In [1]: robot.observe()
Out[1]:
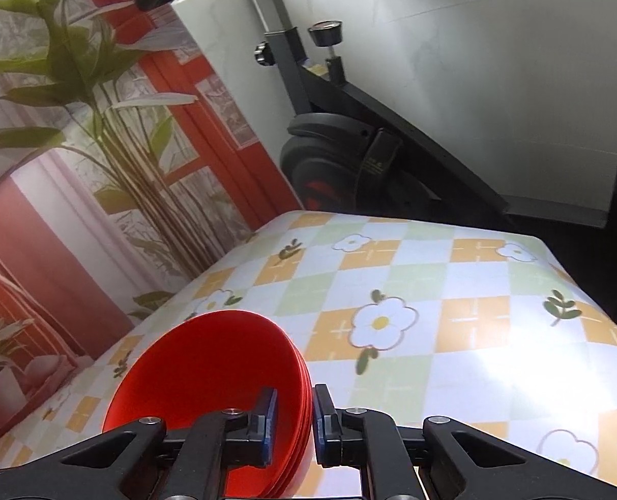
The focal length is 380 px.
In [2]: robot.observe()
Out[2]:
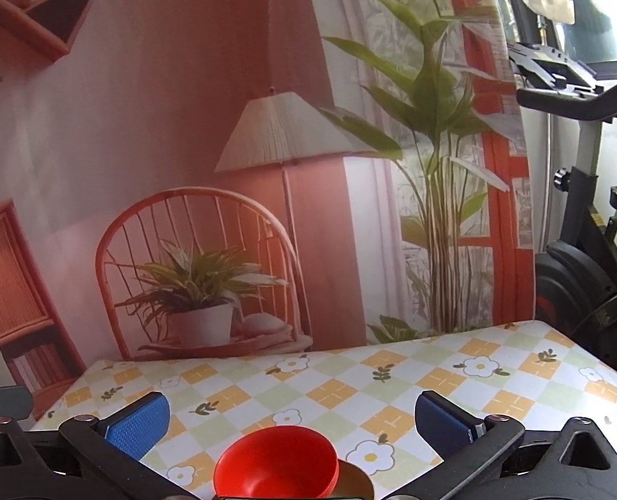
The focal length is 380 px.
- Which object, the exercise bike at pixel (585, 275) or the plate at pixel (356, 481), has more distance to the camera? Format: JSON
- {"estimate": "exercise bike"}
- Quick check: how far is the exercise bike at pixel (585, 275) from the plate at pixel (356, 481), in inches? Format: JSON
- {"estimate_in": 26}
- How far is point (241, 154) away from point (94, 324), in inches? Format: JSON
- {"estimate_in": 19}
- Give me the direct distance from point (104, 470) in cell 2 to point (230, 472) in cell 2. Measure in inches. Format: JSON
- {"estimate_in": 12}
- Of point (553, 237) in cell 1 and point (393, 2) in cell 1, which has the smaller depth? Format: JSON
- {"estimate": "point (553, 237) in cell 1"}
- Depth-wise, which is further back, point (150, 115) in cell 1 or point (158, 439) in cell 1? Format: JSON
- {"estimate": "point (150, 115) in cell 1"}
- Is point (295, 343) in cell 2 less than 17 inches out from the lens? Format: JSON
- {"estimate": false}
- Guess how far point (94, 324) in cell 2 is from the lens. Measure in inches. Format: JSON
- {"estimate_in": 28}
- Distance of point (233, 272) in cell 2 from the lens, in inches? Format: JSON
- {"estimate_in": 28}
